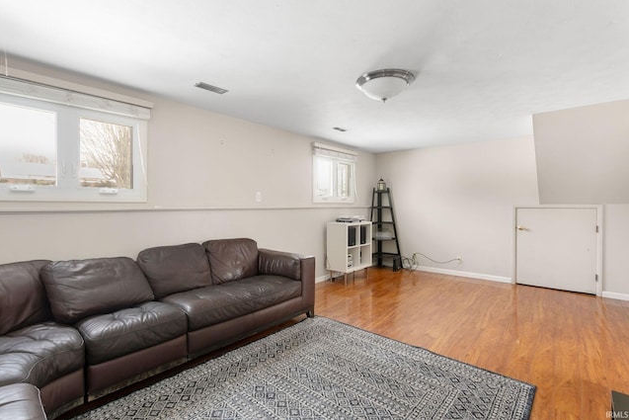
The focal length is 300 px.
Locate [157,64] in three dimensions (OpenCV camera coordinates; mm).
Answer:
(-1163, -1075, 2219)

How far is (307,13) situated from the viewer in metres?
1.60

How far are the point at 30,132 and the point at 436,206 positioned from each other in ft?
17.3

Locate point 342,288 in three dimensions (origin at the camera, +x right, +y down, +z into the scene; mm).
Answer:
(399, 1124, 4321)

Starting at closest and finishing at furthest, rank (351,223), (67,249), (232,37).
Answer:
(232,37), (67,249), (351,223)

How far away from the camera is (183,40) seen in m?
1.87

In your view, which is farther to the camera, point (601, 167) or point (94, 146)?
point (601, 167)

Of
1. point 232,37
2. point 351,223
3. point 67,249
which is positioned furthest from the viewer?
point 351,223

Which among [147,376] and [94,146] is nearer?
[147,376]

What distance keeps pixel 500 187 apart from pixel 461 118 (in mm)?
1743

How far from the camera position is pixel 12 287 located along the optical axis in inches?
74.7

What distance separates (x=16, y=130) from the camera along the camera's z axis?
2.17 metres

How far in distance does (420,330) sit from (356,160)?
10.8 ft

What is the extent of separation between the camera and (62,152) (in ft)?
7.73

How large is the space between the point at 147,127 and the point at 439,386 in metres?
3.18

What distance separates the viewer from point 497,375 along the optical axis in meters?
2.08

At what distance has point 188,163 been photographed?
10.2ft

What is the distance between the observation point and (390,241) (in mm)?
5815

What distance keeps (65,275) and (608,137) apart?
4.73m

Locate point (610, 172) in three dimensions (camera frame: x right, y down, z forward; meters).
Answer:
(3.19, -0.40, 3.24)

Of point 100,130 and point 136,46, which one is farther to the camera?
point 100,130

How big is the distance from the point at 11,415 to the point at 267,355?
5.07 feet

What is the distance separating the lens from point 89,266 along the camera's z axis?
222 cm
